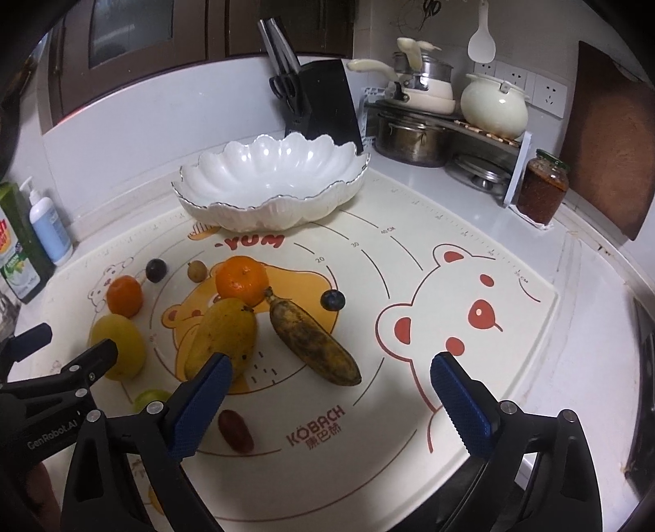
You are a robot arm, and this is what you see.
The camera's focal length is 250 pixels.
measured depth of the orange @ (242,280) ... 205 mm
measured depth of the surface at (135,244) ... 299 mm
measured depth of the brown date @ (235,430) ... 137 mm
measured depth of the spotted banana @ (312,341) ... 177 mm
measured depth of the white scalloped bowl @ (262,213) ... 245 mm
measured depth of the mango @ (223,337) ... 165 mm
farther from viewpoint the surface at (270,323) vs the surface at (417,83) ... The surface at (417,83)
relative depth the surface at (508,273) wrt the blueberry @ (333,299) ... 49 mm
